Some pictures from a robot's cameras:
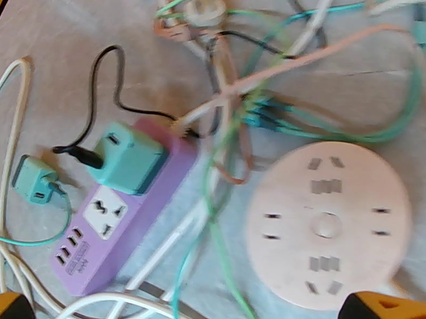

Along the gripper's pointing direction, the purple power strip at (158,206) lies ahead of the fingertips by 161 mm.
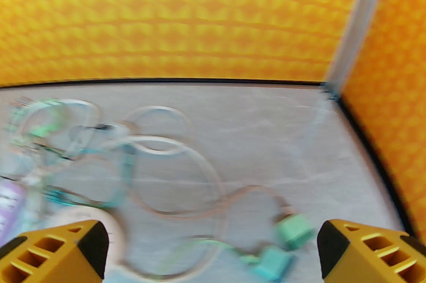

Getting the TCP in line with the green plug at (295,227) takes 117 mm to the right and 191 mm down.
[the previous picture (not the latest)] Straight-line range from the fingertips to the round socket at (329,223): 130 mm.
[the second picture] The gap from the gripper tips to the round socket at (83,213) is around 258 mm.
